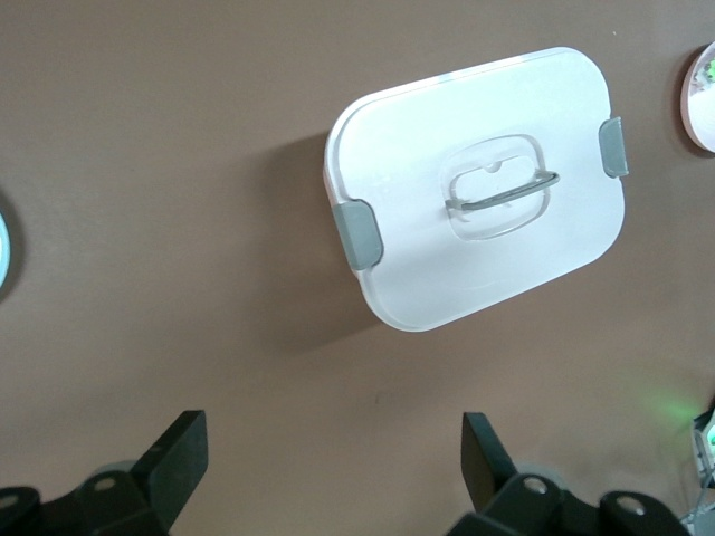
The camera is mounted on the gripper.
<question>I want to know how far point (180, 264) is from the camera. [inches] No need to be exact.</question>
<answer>approximately 20 in</answer>
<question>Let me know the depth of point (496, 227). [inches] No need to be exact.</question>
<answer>approximately 18 in</answer>
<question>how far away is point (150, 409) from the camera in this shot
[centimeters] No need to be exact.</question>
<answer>approximately 52 cm</answer>
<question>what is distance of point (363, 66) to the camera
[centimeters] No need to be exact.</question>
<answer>approximately 54 cm</answer>
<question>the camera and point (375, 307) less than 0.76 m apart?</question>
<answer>yes</answer>
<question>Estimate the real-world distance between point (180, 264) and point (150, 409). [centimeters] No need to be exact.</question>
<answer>approximately 18 cm</answer>
